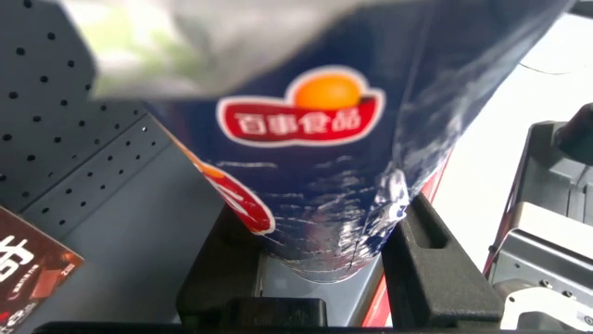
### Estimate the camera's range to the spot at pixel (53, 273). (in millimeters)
273 millimeters from the camera.

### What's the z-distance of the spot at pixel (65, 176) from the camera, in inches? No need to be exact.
I'd estimate 12 inches.

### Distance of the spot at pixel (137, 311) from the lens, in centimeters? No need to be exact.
It's about 27 centimeters away.

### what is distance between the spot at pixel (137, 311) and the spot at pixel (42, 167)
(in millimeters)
Straight line: 155 millimeters.

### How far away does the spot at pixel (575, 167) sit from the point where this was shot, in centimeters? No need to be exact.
The camera is 45 centimeters from the spot at pixel (575, 167).

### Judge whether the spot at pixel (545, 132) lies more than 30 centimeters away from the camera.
Yep

